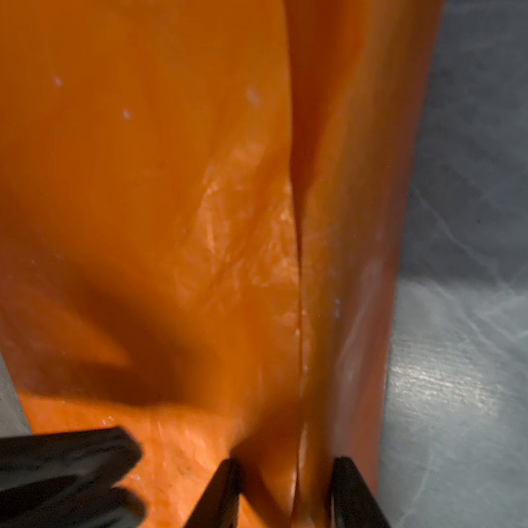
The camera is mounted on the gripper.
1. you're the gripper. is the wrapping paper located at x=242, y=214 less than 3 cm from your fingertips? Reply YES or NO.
NO
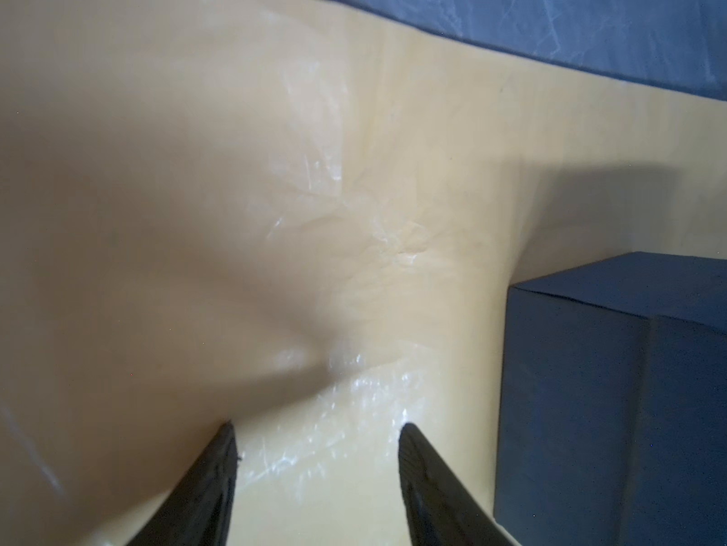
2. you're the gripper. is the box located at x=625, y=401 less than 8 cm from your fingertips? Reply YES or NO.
NO
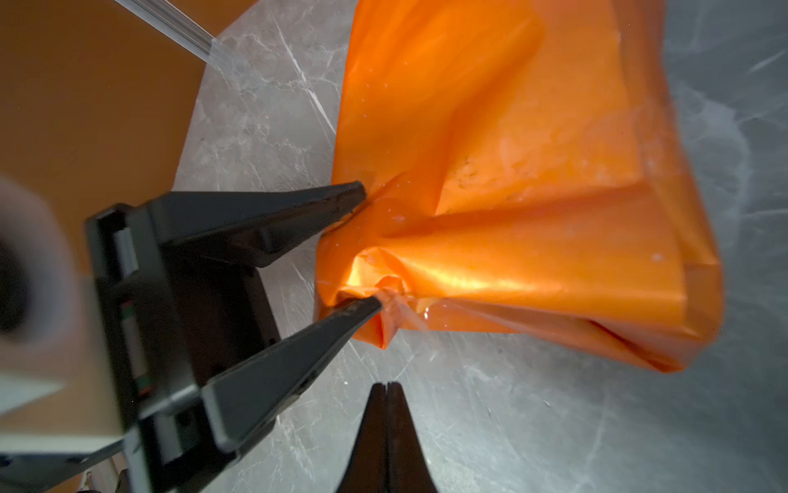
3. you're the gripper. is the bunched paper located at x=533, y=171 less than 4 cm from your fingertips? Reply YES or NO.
NO
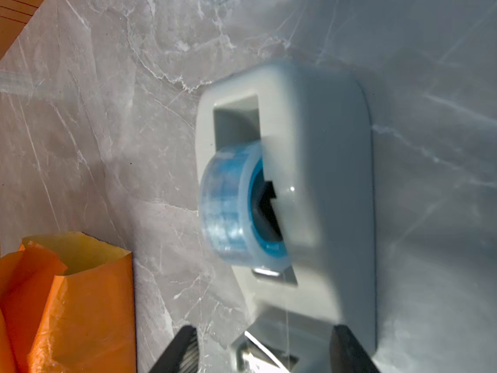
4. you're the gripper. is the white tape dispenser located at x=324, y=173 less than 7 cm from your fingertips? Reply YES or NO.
YES
